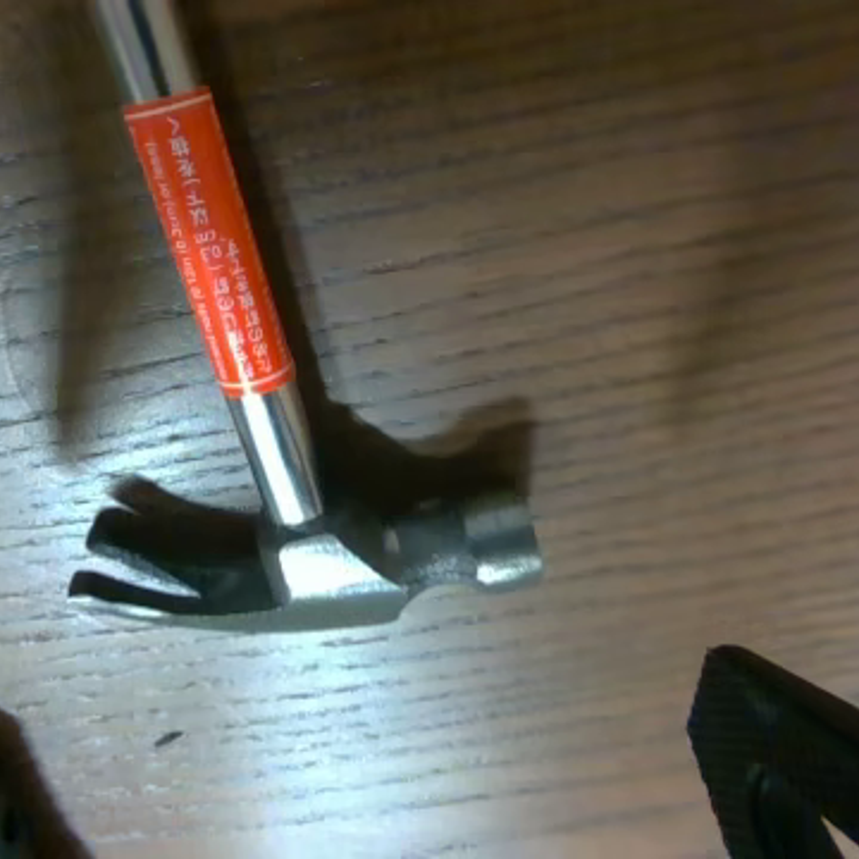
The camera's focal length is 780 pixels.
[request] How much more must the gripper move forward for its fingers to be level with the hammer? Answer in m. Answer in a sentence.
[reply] Ignoring sideways offset, the hammer is ahead of the fingertips along the tool axis by 0.017 metres.
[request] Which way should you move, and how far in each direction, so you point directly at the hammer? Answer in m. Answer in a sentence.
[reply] For the TCP to aim directly at the hammer, the required in-plane correction is 0.002 metres right and 0.009 metres up.
